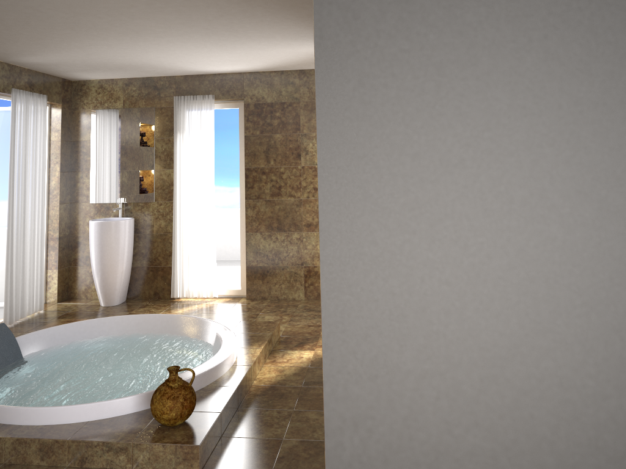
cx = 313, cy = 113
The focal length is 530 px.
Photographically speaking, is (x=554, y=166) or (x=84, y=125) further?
(x=84, y=125)

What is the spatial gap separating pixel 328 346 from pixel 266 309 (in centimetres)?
365

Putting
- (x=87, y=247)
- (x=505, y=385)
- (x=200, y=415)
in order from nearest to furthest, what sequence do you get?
(x=505, y=385) < (x=200, y=415) < (x=87, y=247)

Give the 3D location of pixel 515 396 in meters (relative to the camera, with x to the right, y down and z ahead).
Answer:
(0.68, 0.95, 1.77)

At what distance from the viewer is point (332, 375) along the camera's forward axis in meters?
1.85

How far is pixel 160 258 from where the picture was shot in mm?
5886

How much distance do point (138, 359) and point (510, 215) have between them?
10.1 feet

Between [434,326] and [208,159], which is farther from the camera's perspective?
[208,159]

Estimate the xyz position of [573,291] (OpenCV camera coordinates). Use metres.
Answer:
(0.88, 0.60, 1.78)

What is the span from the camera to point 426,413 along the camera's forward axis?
1.80m

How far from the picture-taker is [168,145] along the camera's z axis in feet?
19.7

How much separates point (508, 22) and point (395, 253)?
0.92 m

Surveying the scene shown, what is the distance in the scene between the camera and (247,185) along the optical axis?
5.84 meters

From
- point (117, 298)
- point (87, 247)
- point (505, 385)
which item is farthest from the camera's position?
point (87, 247)

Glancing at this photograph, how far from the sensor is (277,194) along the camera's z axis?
5786mm

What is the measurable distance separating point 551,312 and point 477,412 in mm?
418

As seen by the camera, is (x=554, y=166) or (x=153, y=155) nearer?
(x=554, y=166)

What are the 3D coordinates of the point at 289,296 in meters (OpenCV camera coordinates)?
(-0.25, 1.97, 5.66)

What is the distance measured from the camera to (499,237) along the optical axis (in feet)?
5.99

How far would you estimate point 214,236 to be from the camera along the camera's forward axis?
229 inches

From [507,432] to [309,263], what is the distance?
4.01 metres

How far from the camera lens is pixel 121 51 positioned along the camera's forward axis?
4780 mm

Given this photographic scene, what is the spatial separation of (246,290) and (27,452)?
3315 mm
